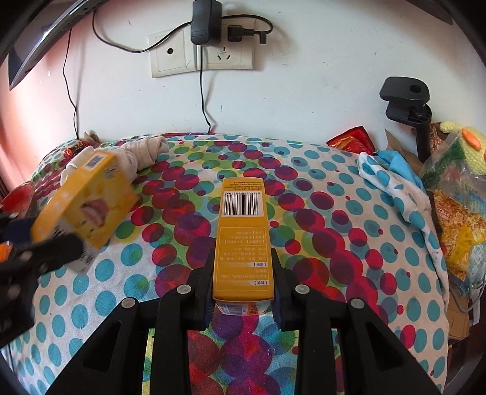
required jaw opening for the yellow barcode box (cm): 2.7
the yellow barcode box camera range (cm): 9.4
